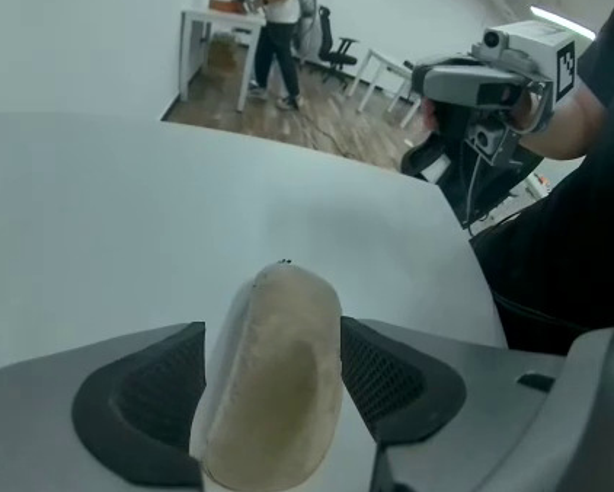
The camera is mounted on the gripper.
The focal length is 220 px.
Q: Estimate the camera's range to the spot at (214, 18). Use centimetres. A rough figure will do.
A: Approximately 102 cm.
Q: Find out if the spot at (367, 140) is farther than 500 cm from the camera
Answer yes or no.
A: No.
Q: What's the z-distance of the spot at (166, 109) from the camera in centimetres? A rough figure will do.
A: Approximately 131 cm.
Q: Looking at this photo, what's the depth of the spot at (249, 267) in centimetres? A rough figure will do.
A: Approximately 23 cm.
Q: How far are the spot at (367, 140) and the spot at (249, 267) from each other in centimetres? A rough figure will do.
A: Approximately 249 cm.
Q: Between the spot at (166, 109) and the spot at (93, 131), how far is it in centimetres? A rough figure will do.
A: Approximately 161 cm.
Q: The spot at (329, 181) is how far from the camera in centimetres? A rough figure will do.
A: Approximately 34 cm.
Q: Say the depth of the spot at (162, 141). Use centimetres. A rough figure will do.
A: Approximately 26 cm.
